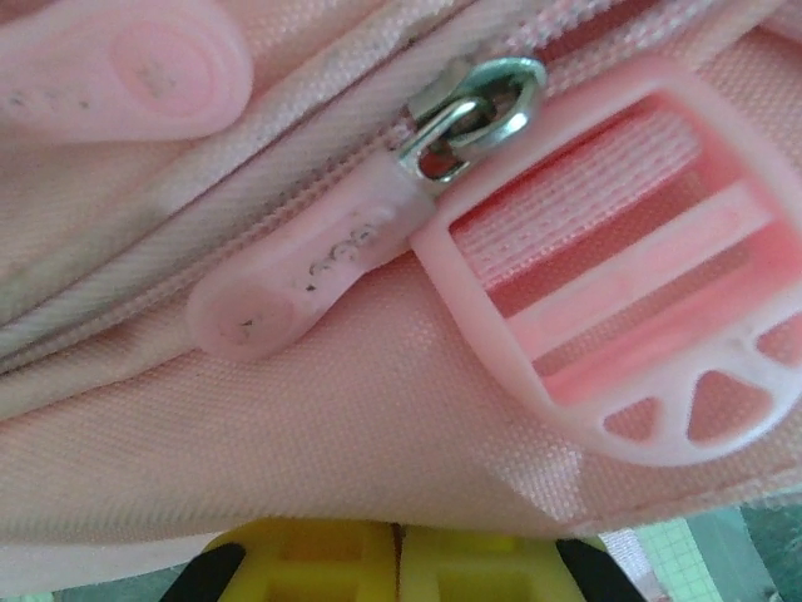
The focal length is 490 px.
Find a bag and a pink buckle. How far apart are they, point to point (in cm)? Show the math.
Bag: pixel (453, 388), depth ≈ 7.3 cm
Pink buckle: pixel (686, 320), depth ≈ 6.4 cm
Difference across the image ≈ 3.1 cm
Depth difference = 7.3 - 6.4 = 0.9 cm
Straight-line distance = sqrt(difference across the image^2 + depth difference^2) = sqrt(3.1^2 + 0.9^2) = 3.2 cm
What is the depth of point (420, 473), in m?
0.070
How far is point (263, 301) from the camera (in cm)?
7.4
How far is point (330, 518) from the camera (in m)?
0.071
